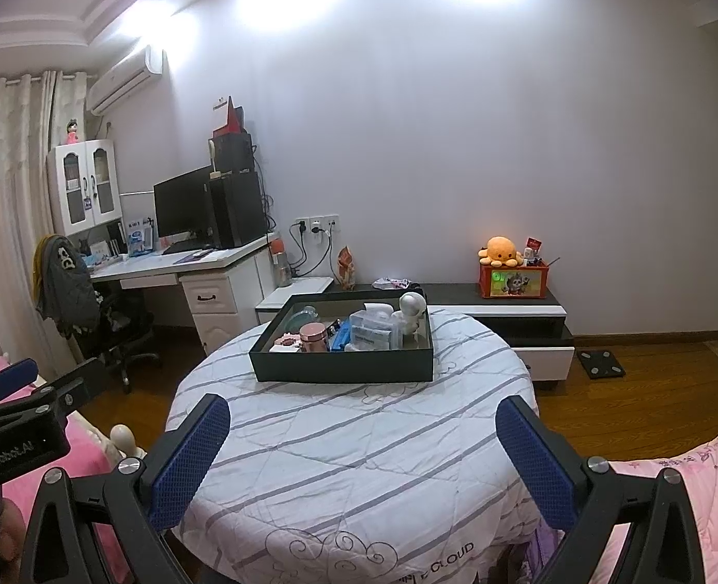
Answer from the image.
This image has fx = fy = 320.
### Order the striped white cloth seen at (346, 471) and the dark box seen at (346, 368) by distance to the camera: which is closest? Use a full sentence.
Of the dark box seen at (346, 368) and the striped white cloth seen at (346, 471), the one nearer the lens is the striped white cloth.

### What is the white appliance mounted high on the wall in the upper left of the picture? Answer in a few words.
An air conditioner

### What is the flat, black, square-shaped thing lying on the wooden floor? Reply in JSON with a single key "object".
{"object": "bathroom scale"}

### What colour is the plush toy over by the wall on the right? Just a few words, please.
Orange

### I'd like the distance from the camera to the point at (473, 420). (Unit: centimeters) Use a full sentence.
The image puts the point at (473, 420) at a depth of 34.9cm.

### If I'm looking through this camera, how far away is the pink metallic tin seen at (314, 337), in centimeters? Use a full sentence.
The depth of the pink metallic tin seen at (314, 337) is 50.6cm.

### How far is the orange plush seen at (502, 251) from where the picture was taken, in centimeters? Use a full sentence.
Seen from the camera, the orange plush seen at (502, 251) lies at a depth of 133.6cm.

